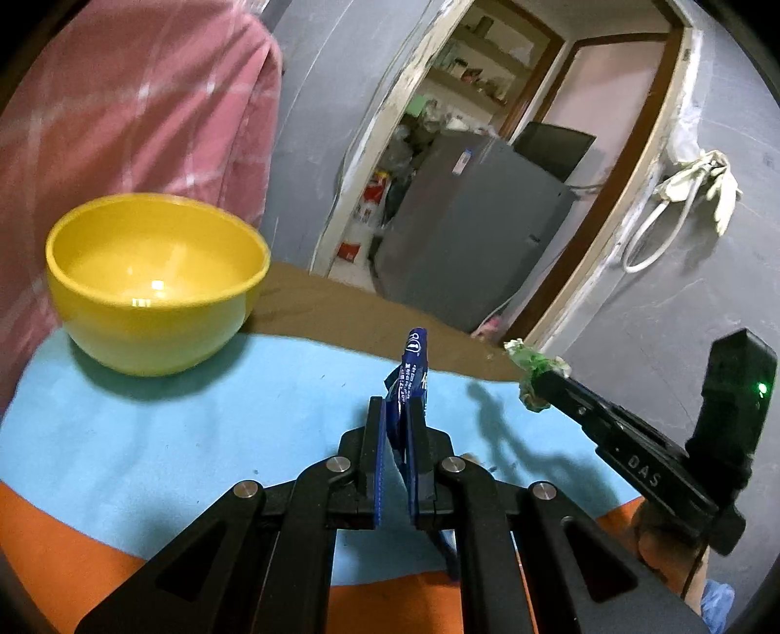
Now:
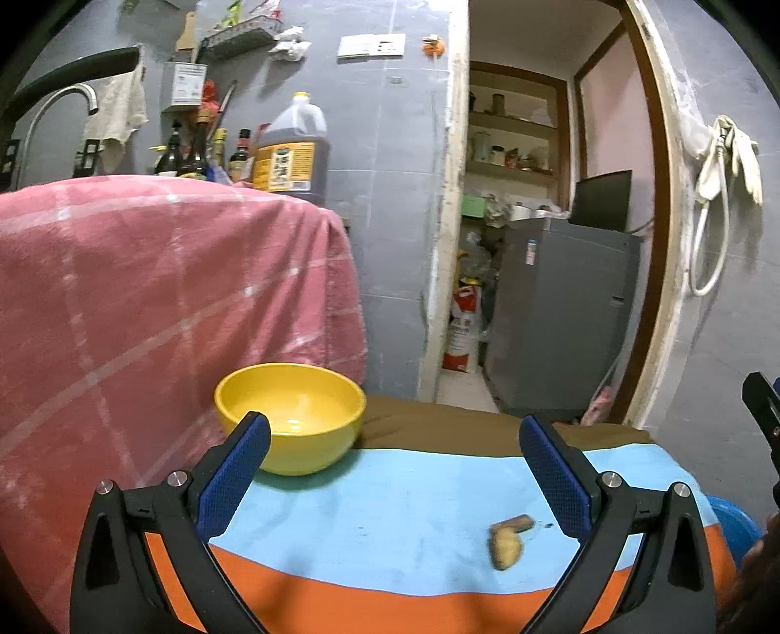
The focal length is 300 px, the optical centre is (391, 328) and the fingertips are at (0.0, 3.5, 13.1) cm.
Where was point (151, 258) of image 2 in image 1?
out of view
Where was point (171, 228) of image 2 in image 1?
out of view
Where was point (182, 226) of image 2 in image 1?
out of view
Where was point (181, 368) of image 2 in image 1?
[14, 194]
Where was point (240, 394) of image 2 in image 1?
[88, 241]
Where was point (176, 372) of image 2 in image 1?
[7, 200]
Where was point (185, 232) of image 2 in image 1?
out of view
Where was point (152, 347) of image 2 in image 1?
out of view
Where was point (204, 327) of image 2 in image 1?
[62, 130]
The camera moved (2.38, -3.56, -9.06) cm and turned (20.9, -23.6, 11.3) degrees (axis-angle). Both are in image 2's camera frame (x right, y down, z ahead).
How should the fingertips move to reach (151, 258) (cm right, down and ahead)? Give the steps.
Same point in image 1: out of view, so can't triangulate
Depth: about 15.8 cm
Right of the camera: about -17.2 cm
Down from the camera: about -5.0 cm
Offset = (right, down, depth) - fingertips = (-17.2, -5.0, 15.8) - (0.0, 3.5, 13.1) = (-17.2, -8.5, 2.7) cm
Between the fingers? no
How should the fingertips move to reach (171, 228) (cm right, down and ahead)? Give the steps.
Same point in image 1: out of view, so can't triangulate
Depth: about 17.3 cm
Right of the camera: about -16.8 cm
Down from the camera: about -7.6 cm
Offset = (right, down, depth) - fingertips = (-16.8, -7.6, 17.3) - (0.0, 3.5, 13.1) = (-16.8, -11.1, 4.2) cm
Between the fingers? no
